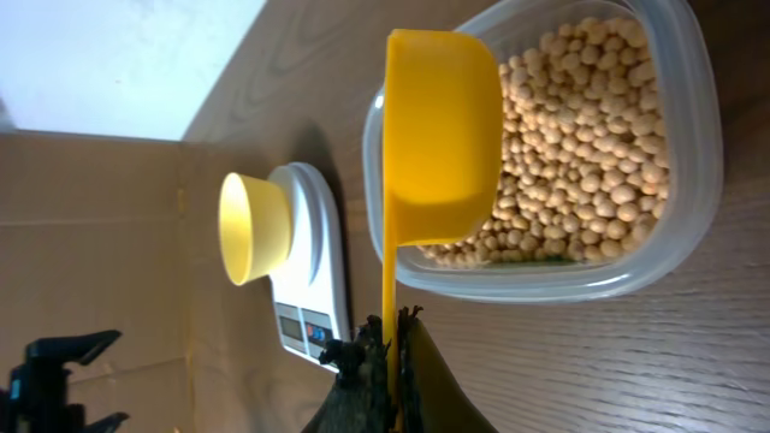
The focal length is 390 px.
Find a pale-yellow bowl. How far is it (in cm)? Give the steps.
Location: (255, 217)
Opposite edges: (255, 178), (255, 278)
Size in pixels = 278 - 178 = 100 px
Real size ~ 10.1 cm
Depth = focal length * real size / size in pixels = 390 * 10.1 / 100 = 39.4 cm
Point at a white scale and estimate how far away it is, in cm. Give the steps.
Location: (308, 278)
Opposite edges: (296, 162), (315, 362)
Size in pixels = sqrt((315 - 296)**2 + (362 - 162)**2) = 201 px
Real size ~ 21.8 cm
Depth = focal length * real size / size in pixels = 390 * 21.8 / 201 = 42.3 cm
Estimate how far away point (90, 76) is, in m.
0.720
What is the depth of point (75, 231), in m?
0.944
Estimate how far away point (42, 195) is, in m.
0.917
